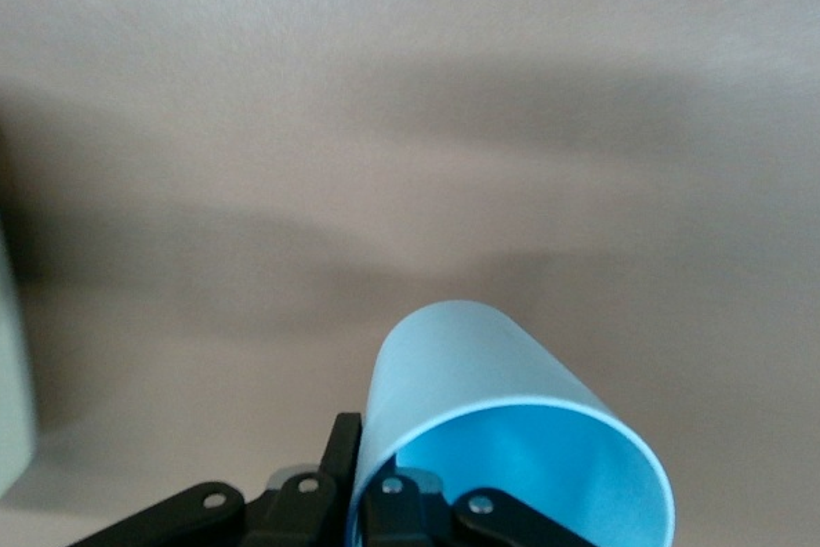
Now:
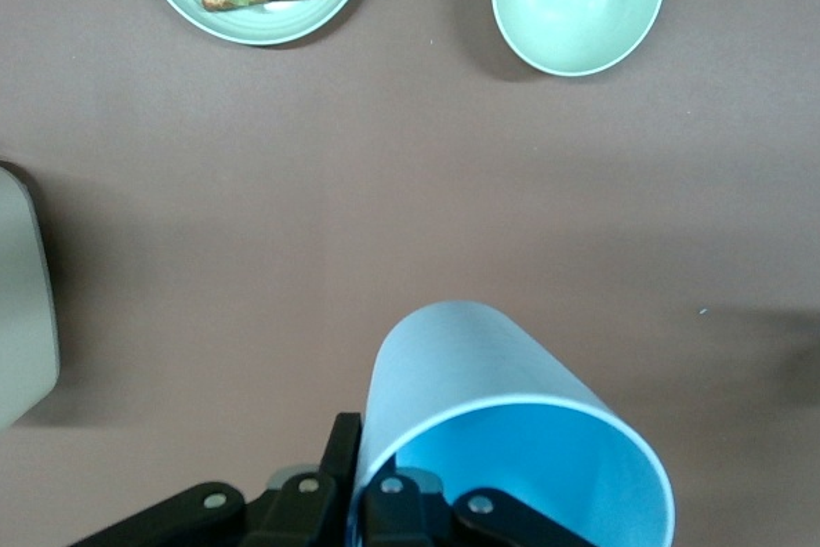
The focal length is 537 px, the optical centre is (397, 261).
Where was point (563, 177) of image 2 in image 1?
out of view
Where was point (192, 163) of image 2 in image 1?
[308, 97]
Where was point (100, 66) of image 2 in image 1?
out of view
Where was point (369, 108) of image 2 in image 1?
[707, 11]
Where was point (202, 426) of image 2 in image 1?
hidden
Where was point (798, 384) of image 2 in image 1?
out of view
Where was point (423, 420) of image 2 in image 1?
moved
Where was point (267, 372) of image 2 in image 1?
hidden
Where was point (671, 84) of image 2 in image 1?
out of view
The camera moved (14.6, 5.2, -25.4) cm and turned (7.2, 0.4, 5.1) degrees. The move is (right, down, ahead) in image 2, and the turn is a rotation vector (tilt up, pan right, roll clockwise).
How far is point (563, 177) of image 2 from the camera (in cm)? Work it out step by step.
In image 1: out of view, so can't triangulate
Depth by eye ≈ 50.7 cm
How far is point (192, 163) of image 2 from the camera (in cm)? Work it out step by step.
In image 1: (308, 97)
Lens distortion: small
Corrected for the turn = (308, 97) rotated by (-7.2, -0.4, -5.1) degrees = (296, 177)
Shift in x = 296 − 192 = 104 px
Pixels from centre = 296 − 397 = -101 px
Depth = (focal length × move right − pixels from centre × move ahead) ÷ shift = (537 × 14.6 − (-101) × (-25.4)) ÷ 104 = (7840.2 − 2565.4) ÷ 104 = 5274.8 ÷ 104 = 50.7 cm
